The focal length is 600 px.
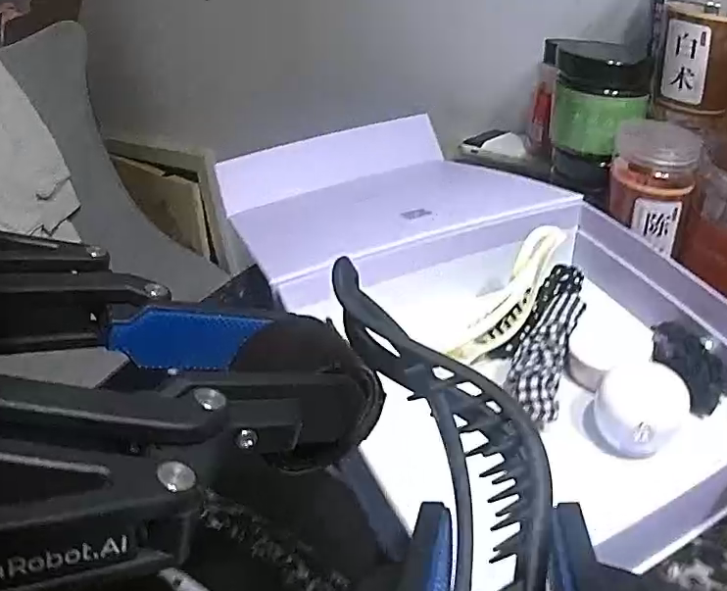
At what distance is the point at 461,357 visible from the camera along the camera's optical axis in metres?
0.360

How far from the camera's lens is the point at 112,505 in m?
0.085

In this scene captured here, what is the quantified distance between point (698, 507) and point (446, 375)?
16.1 cm

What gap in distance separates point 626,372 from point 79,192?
910mm

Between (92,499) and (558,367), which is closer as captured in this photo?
(92,499)

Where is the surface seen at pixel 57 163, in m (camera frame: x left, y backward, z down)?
(0.511, -0.886, -0.223)

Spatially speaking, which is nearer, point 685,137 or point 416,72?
point 685,137

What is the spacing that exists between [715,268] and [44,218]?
914 mm

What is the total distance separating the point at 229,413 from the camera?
125 millimetres

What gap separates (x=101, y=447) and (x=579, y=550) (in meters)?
0.088

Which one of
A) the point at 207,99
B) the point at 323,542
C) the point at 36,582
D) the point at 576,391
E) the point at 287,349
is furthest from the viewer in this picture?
the point at 207,99

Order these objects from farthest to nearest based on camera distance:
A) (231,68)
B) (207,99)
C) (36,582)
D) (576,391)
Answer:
1. (207,99)
2. (231,68)
3. (576,391)
4. (36,582)

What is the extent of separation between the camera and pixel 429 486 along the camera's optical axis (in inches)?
11.45

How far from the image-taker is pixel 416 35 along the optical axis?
2.019ft

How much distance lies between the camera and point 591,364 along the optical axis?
1.042 feet

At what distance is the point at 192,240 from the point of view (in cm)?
106.7

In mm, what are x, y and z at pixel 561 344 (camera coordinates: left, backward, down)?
(-109, -319, 27)

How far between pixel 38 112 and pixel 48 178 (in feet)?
0.385

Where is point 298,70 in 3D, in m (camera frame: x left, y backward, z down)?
(0.094, -0.748, -0.292)

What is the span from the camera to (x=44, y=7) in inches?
39.33

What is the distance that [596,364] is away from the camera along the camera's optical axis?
0.316 metres

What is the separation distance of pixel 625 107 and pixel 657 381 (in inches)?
8.19

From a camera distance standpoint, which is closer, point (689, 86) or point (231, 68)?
point (689, 86)
